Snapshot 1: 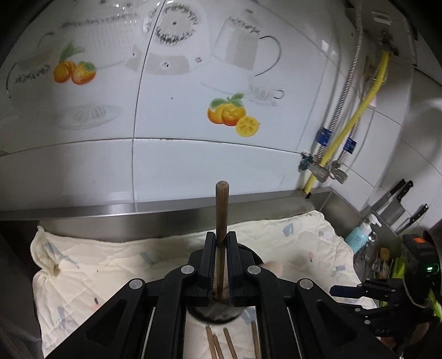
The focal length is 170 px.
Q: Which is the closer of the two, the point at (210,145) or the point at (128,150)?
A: The point at (128,150).
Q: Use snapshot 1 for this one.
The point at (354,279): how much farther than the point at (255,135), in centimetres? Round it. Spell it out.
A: Six centimetres.
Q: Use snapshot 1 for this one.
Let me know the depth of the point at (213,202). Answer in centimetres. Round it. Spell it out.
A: Thirty-one centimetres.
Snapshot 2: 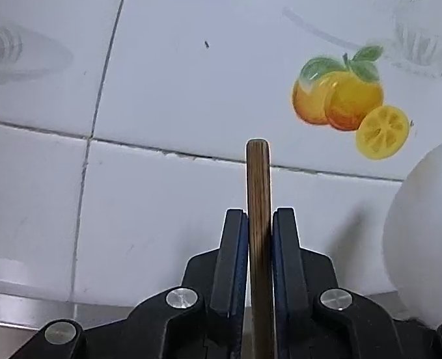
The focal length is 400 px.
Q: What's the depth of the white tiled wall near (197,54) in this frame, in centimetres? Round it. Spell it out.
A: Nineteen centimetres.
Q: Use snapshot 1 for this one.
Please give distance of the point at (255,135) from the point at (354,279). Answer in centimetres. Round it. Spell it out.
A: Fifty centimetres.
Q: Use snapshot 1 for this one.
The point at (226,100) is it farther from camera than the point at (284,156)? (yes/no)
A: No.
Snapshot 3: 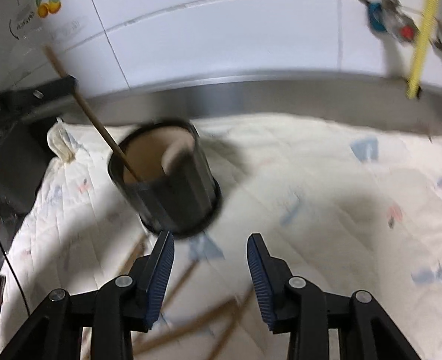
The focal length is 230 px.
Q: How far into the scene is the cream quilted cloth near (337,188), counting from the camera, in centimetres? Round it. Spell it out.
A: Twenty-seven centimetres.
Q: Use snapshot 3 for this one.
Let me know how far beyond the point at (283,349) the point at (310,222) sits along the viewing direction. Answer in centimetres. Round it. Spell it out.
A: Eight centimetres.
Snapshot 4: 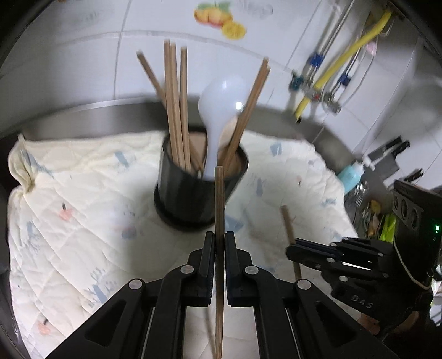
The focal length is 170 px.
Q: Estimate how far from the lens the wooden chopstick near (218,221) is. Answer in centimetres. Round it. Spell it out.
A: Twelve centimetres.
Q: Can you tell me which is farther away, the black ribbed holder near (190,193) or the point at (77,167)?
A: The point at (77,167).
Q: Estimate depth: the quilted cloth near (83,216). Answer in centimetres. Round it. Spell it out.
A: Nineteen centimetres.
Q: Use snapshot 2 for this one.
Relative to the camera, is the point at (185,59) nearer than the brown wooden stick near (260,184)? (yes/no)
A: No.
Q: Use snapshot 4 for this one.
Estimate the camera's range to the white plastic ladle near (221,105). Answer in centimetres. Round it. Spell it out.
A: Twenty centimetres.
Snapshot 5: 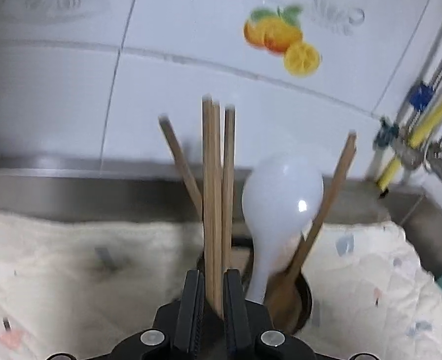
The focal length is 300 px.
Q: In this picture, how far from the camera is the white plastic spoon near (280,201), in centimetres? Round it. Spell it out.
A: Twenty-six centimetres.
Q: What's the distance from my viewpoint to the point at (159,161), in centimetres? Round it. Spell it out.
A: Thirty-one centimetres.
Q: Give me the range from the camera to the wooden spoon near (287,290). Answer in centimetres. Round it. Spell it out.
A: Twenty-six centimetres.
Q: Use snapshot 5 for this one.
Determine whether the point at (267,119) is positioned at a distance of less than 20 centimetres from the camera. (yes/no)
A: No.
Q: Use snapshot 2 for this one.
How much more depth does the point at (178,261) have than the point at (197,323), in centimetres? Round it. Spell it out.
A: Sixteen centimetres.
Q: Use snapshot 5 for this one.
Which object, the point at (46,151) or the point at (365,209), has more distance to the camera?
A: The point at (365,209).
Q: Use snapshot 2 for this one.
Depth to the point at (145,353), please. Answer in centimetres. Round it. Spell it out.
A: Seven centimetres.
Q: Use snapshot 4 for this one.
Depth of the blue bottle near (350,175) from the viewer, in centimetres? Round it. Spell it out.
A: Forty-three centimetres.
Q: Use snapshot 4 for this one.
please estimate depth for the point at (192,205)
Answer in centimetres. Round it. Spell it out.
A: Nineteen centimetres.
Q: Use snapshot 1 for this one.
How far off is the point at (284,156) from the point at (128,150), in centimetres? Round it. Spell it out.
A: Thirty-one centimetres.
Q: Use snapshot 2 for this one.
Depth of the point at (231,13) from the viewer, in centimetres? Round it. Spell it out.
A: Eighteen centimetres.
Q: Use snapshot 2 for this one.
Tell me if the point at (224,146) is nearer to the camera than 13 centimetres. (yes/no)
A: No.
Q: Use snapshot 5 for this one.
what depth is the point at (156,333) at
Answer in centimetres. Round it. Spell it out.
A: Eight centimetres.
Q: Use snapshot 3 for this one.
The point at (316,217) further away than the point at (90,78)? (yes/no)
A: No.
